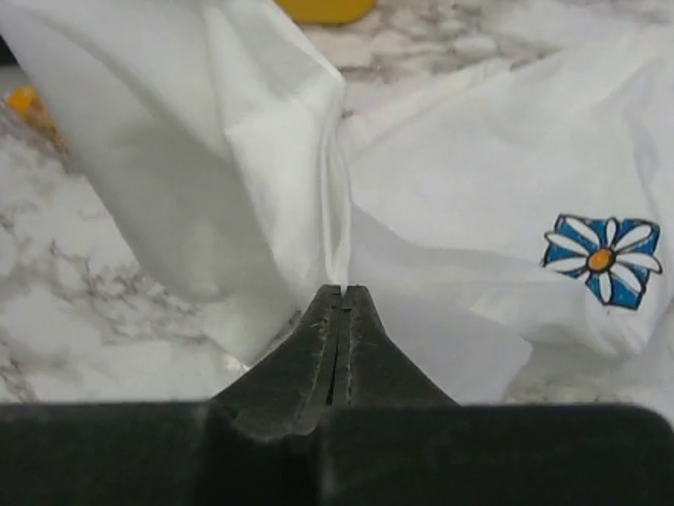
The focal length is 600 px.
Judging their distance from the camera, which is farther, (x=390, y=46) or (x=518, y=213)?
(x=390, y=46)

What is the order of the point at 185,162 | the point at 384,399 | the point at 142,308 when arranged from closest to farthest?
the point at 384,399
the point at 185,162
the point at 142,308

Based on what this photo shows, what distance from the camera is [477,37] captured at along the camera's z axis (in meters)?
0.568

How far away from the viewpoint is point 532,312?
1.312ft

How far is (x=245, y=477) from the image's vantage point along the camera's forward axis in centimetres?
4.6

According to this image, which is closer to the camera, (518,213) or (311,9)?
(518,213)

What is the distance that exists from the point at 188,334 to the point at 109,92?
29.7 centimetres

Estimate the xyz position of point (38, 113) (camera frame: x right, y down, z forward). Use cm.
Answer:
(-29.9, -14.0, 60.8)

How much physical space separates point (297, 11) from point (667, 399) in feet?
1.621

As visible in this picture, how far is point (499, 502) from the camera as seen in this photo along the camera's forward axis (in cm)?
3.1

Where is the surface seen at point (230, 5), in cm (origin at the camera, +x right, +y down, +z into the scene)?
(-4.8, -11.2, 26.9)

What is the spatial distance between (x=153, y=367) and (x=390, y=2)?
432 millimetres

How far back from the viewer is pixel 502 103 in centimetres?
50.6

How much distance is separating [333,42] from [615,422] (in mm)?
632

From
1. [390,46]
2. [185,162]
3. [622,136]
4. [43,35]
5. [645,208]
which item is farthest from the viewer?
[390,46]

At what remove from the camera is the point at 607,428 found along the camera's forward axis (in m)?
0.033

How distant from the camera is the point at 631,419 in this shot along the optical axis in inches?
1.31

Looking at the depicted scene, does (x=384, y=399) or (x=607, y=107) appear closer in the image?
(x=384, y=399)

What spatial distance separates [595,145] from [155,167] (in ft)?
1.077

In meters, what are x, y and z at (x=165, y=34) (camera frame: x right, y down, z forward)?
(-0.076, -0.097, 0.266)

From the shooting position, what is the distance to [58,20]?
0.812 ft

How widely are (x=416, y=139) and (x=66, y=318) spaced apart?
14.32 inches

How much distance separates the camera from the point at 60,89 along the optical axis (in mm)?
258
